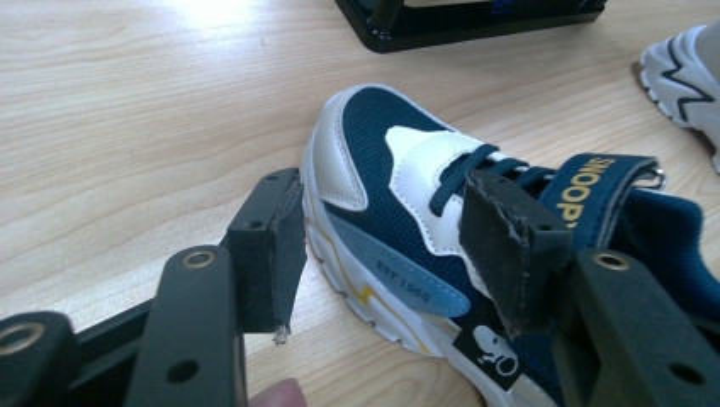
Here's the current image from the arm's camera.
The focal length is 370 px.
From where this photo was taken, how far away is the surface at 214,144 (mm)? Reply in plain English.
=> The surface at 214,144 has a depth from the camera of 190 mm.
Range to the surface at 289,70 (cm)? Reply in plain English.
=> The surface at 289,70 appears at a camera distance of 22.7 cm.
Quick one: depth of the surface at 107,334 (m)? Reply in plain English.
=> The distance from the camera to the surface at 107,334 is 0.065 m.
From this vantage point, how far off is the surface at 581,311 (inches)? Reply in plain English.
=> The estimated depth of the surface at 581,311 from the camera is 2.7 in.
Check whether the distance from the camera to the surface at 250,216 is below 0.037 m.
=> No.
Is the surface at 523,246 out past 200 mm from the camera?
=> No.
